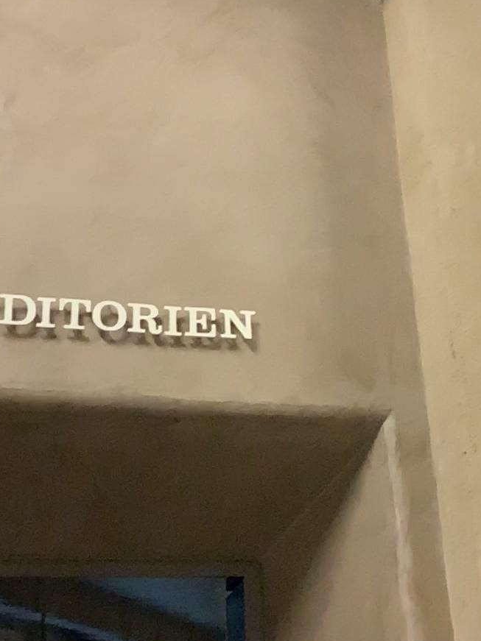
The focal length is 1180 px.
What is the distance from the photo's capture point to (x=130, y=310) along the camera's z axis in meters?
2.58

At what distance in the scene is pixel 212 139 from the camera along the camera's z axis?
2.84 metres

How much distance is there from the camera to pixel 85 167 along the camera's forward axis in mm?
2723

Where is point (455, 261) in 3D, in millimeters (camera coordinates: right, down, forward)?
(483, -133, 2617)

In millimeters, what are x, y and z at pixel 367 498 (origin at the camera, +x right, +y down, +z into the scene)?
(283, 397, 2616)

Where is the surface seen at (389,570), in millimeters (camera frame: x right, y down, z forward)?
(316, 529, 2485)

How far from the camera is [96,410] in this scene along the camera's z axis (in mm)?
2489

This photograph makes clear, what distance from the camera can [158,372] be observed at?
99.9 inches

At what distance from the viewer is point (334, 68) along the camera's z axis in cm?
302

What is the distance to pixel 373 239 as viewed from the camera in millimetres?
2803

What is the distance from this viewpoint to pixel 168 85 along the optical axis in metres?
2.88

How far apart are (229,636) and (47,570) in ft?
1.59

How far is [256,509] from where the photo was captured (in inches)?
111
